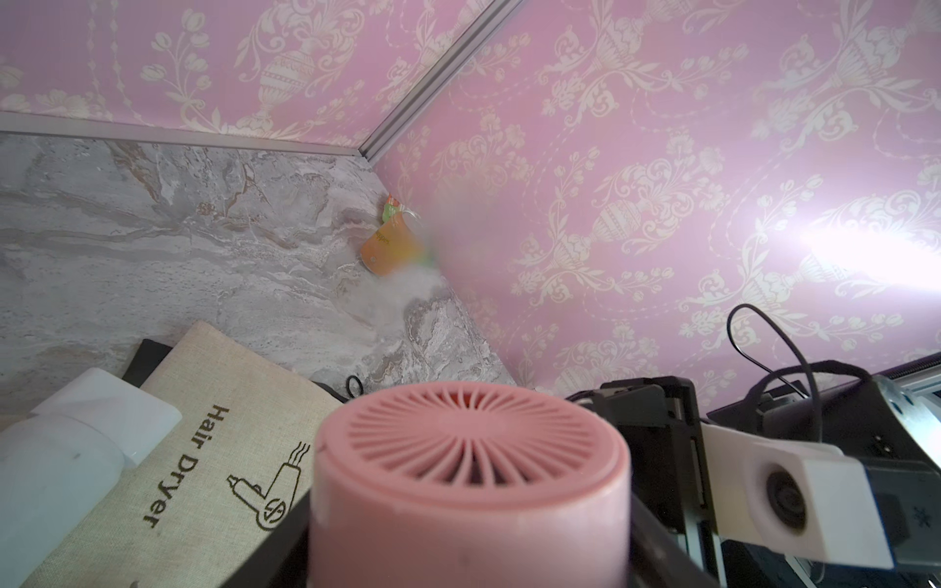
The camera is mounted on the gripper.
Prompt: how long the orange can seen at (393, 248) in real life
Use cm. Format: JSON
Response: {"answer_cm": 11.9}

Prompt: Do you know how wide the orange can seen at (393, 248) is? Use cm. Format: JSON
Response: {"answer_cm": 7.5}

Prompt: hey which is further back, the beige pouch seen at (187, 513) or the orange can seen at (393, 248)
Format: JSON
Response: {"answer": "orange can"}

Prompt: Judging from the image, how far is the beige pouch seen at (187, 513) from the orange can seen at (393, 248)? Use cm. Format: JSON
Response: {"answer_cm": 39.0}

